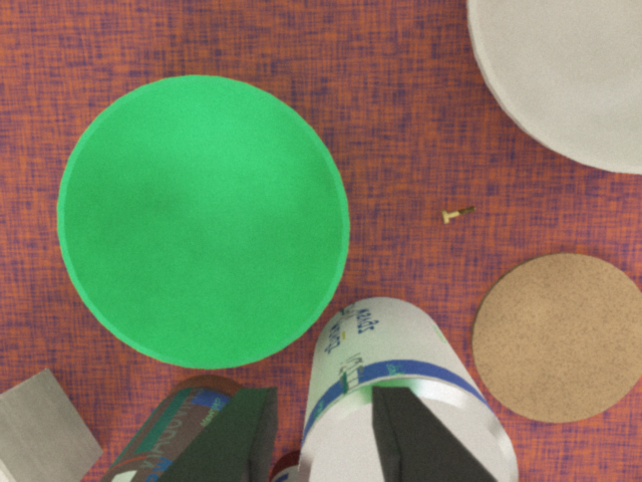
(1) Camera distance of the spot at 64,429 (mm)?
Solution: 259
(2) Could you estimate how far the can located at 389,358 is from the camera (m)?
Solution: 0.170
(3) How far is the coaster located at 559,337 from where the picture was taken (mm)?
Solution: 254
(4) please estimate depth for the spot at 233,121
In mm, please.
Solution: 229
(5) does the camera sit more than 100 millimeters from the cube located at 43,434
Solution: yes
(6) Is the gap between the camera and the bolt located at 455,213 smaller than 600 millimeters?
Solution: yes
